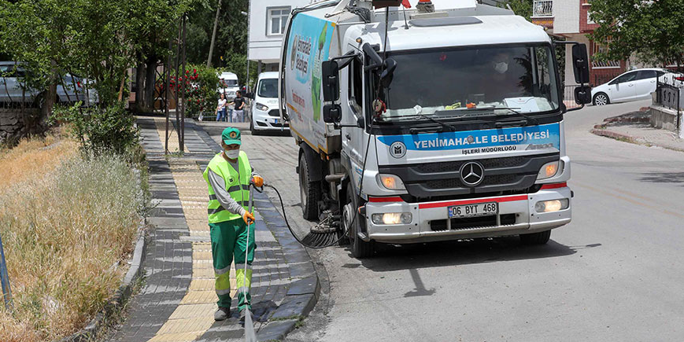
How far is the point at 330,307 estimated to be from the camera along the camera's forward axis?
25.2 feet

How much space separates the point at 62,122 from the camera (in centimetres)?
2700

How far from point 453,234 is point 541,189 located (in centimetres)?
108

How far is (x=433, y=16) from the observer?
980cm

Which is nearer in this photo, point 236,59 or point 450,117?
point 450,117

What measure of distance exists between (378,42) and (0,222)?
4.85 metres

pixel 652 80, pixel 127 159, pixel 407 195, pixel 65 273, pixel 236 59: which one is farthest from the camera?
pixel 236 59

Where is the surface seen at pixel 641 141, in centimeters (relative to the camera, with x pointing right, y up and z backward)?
(875, 85, -2413)

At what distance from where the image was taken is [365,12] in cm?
978

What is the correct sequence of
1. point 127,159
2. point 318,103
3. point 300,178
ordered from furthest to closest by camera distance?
point 127,159, point 300,178, point 318,103

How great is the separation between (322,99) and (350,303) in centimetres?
384

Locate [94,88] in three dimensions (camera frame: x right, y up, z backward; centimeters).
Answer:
(-473, 158, -1573)

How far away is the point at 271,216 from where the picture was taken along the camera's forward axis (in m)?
12.4

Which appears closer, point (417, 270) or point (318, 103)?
point (417, 270)

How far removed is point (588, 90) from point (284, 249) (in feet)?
13.2

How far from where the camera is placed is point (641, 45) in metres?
27.4

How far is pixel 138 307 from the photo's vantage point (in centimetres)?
772

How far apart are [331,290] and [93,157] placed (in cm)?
779

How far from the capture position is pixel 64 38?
50.2 ft

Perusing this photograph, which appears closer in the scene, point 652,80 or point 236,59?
point 652,80

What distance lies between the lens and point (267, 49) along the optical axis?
51.4 meters

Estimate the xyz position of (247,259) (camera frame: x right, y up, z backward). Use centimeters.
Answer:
(-83, -78, -725)

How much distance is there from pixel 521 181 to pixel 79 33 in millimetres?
9231
